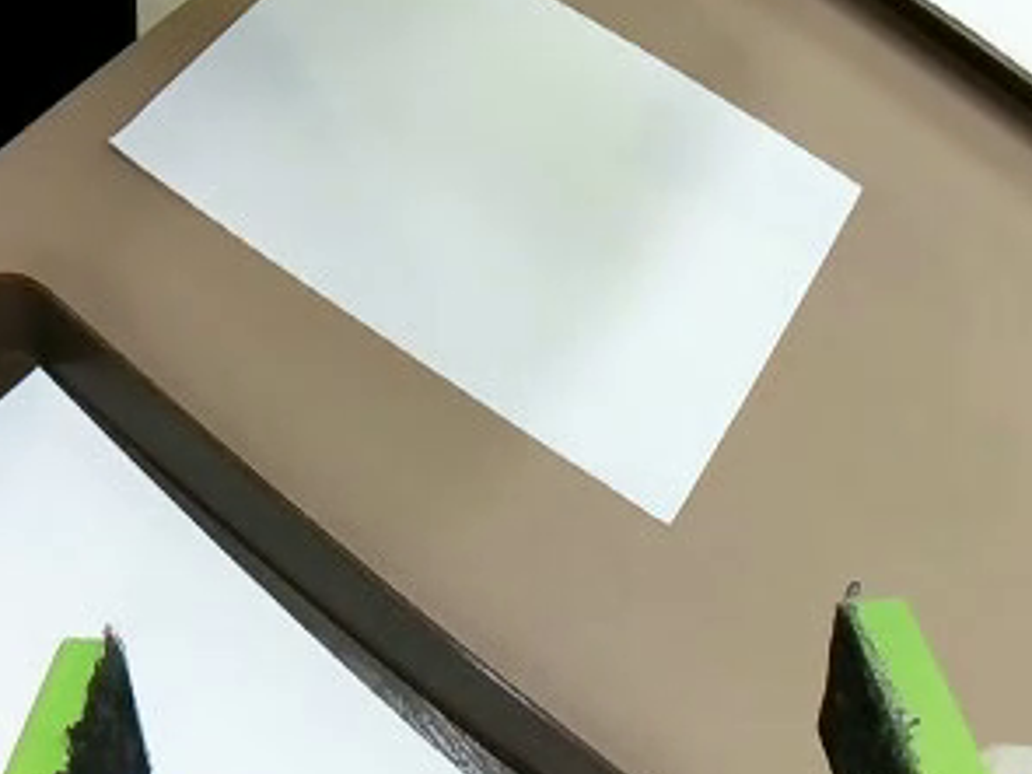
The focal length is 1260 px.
Quick question, how long is the paper at <453, 152>?
293 millimetres
How far away does the paper at <453, 152> sit from the point where this was shot?
582 millimetres
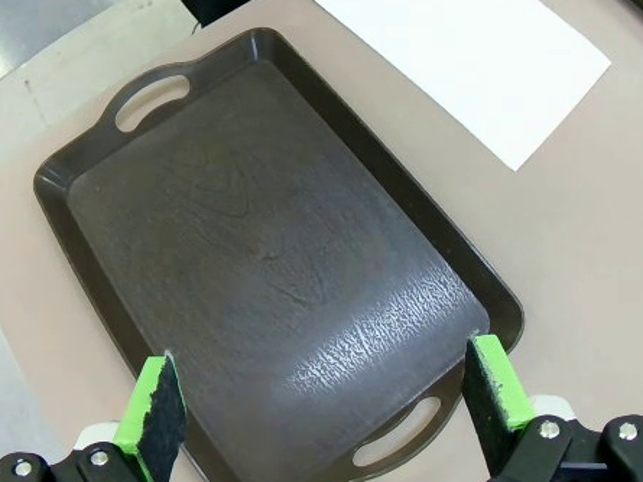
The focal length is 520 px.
How far away does the paper at <464, 32> sit from the point where this was shot?
538 millimetres
